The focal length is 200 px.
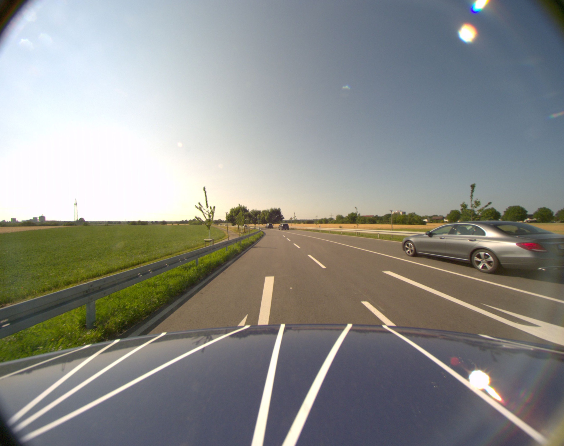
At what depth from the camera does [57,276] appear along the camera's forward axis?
14270mm

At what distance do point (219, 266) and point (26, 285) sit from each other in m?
14.1

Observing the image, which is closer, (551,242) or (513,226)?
(551,242)

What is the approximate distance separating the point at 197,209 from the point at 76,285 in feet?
28.4

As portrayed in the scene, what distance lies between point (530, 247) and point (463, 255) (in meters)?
1.49

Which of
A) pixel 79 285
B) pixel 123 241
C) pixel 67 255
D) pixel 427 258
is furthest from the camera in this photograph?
pixel 123 241

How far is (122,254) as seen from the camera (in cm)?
2254

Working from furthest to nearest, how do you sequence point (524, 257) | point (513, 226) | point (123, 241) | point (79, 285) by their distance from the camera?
1. point (123, 241)
2. point (79, 285)
3. point (513, 226)
4. point (524, 257)

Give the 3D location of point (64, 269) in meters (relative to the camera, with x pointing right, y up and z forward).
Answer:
(-17.92, -3.63, 16.26)

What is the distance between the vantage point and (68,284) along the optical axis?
1273 centimetres

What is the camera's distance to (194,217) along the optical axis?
15373 millimetres

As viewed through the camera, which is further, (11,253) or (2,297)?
(11,253)

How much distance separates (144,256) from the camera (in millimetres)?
21379

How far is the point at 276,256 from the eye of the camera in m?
10.5

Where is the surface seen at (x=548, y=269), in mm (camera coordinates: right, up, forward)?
(5592, -931, 4181)

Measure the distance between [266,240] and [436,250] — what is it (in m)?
15.4

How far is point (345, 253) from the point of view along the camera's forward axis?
10.6m

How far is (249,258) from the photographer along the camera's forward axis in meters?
10.2

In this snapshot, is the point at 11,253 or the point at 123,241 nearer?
the point at 11,253

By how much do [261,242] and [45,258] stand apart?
21.9 m

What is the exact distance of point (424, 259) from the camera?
843cm

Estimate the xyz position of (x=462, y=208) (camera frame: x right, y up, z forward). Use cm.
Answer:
(1238, 113, 1366)

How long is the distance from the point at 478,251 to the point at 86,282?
66.9ft
